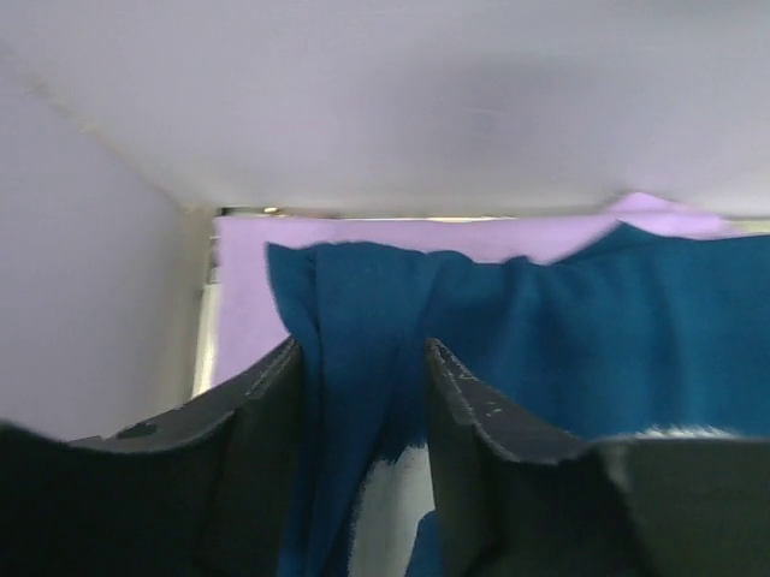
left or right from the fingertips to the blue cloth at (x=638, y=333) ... Right.
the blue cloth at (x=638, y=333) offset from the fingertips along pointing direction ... 2.7 cm.
